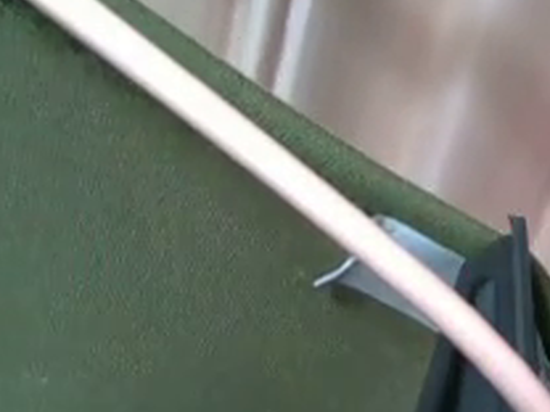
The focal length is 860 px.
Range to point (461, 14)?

The camera is 61.4 centimeters from point (461, 14).

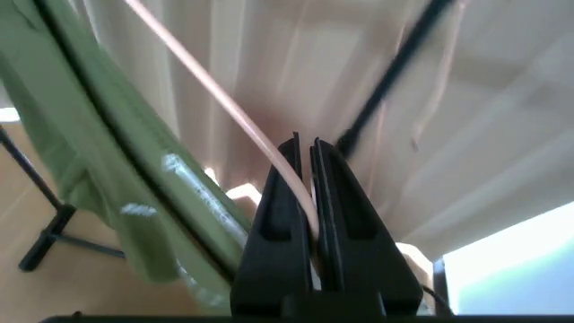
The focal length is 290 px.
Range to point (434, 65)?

The camera is 64.5 centimeters from point (434, 65).

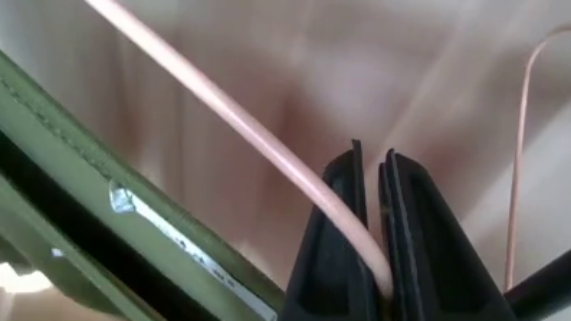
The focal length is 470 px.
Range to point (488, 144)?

The camera is 53.4 centimeters from point (488, 144).

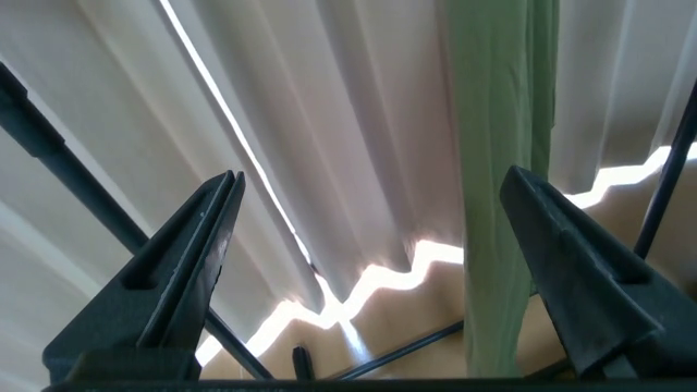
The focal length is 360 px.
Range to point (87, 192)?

The camera is 31.5 centimeters from point (87, 192).

